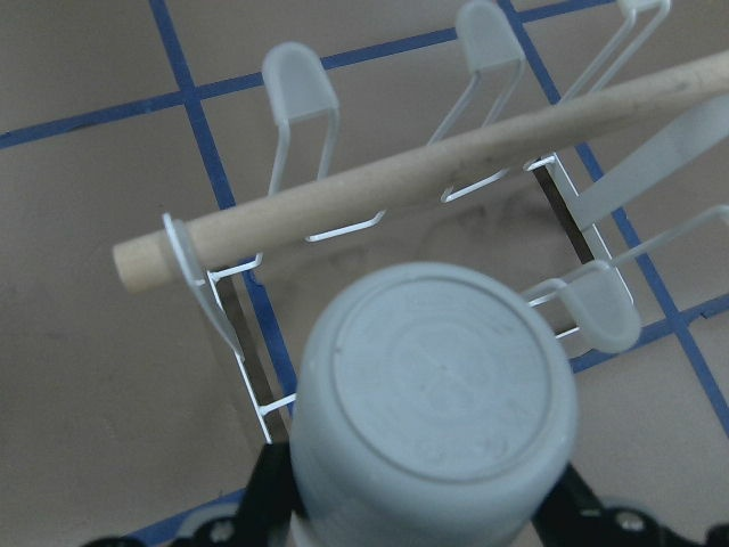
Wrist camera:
Tell me: the spot at pixel (196,147) or the spot at pixel (322,517), which is nearer the camera?

spot at pixel (322,517)

Tell me: the spot at pixel (444,157) or the spot at pixel (502,177), which is nearer the camera?

spot at pixel (444,157)

camera to the spot at pixel (96,18) distance pls
Answer in cm. Leave out the unit.

33.7

Could you check if the spot at pixel (616,239) is closer to the camera than 15 centimeters?

No.

Would you say the spot at pixel (613,488) lies more than 41 centimeters from where the camera is?

No.

